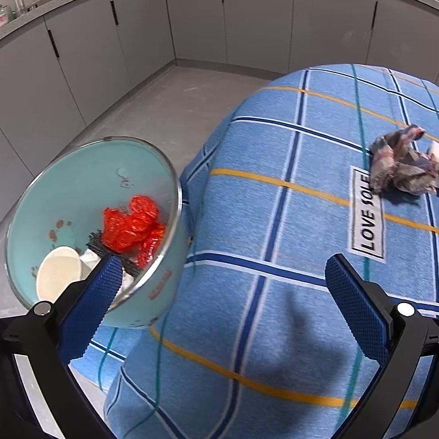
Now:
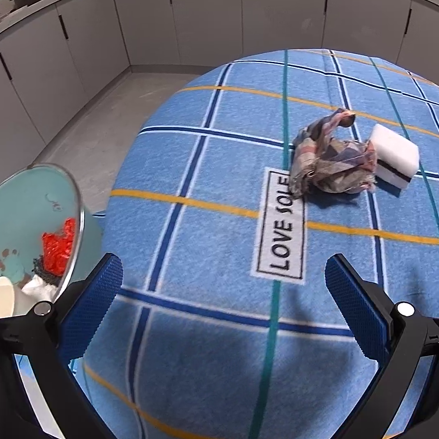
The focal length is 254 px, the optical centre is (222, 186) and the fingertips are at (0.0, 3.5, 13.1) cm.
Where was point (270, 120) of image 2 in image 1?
[349, 126]
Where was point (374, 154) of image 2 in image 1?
[437, 164]
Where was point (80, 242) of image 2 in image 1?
[179, 214]
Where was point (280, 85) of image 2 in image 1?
[353, 96]
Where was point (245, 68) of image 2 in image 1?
[322, 76]
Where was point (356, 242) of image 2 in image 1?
[418, 234]
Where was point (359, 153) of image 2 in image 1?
[428, 162]
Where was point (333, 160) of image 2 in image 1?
[411, 165]
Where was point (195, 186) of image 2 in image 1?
[297, 173]
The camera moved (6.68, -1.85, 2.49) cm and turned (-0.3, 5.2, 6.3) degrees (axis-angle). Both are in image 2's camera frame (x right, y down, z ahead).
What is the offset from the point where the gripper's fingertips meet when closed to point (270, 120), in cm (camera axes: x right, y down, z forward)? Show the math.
Match in image 1: (349, 126)
Lens distortion: too large to triangulate
Depth ≈ 25.4 cm
Right of the camera ≈ 5.0 cm
Down from the camera ≈ -6.9 cm
Offset = (right, down, depth) − fingertips = (5.0, -6.9, 25.4) − (0.0, 3.5, 13.1) = (5.0, -10.4, 12.3) cm
Would the fingertips close on that exact spot? no
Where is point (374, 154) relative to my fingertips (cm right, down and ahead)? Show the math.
Match in image 1: (437, 164)
Lens distortion: too large to triangulate
Depth ≈ 16.8 cm
Right of the camera ≈ 11.6 cm
Down from the camera ≈ -2.5 cm
Offset = (right, down, depth) − fingertips = (11.6, -2.5, 16.8) − (0.0, 3.5, 13.1) = (11.6, -6.0, 3.7) cm
Would the fingertips close on that exact spot? no
